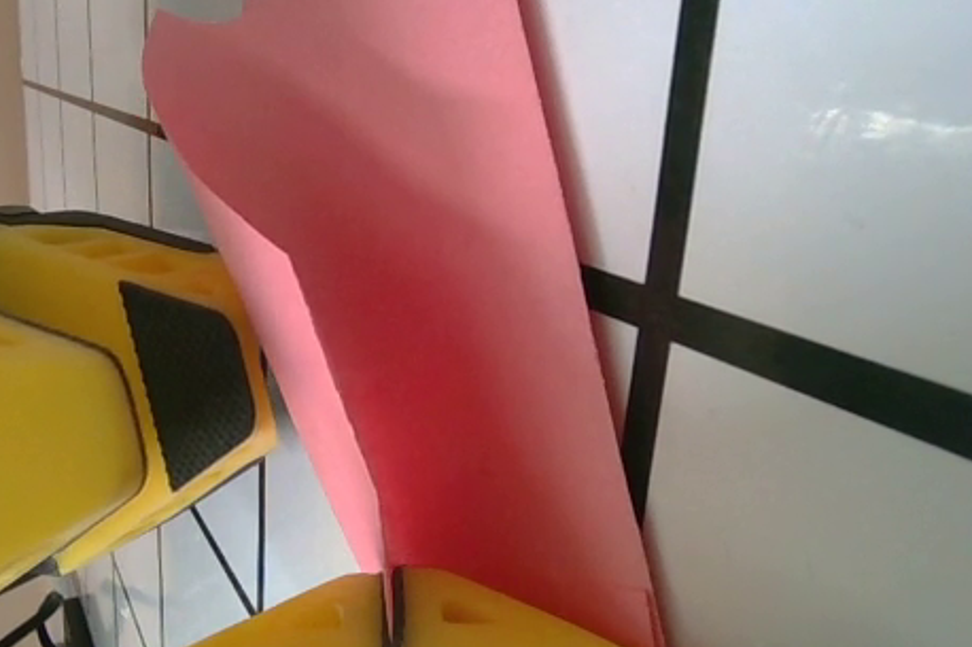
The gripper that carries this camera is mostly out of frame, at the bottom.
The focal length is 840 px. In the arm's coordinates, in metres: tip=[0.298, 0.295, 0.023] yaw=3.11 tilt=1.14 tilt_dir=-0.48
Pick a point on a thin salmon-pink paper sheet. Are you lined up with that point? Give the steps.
Thin salmon-pink paper sheet: pixel (357, 126)
Where the gripper would land if lowered vertically: (498, 595)
Error right in the picture ≈ -0.022 m
Error up in the picture ≈ 0.057 m
Picture right, in the arm's axes = (cos(yaw), sin(yaw)) = (cos(3.11), sin(3.11)) = (-1.000, 0.032)
Picture up, in the arm's axes = (-sin(yaw), cos(yaw)) = (-0.032, -1.000)
Move = error right × picture right + error up × picture up = -0.022 × (-1.000, 0.032) + 0.057 × (-0.032, -1.000) = (0.020, -0.058) m
Goal = tip + move = (0.298, 0.295) + (0.020, -0.058) = (0.318, 0.237) m
Distance to move = √(0.020² + (-0.058)²) = 0.061 m
Lined up (within 0.02 m)? 0.061 ≥ 0.02, so no
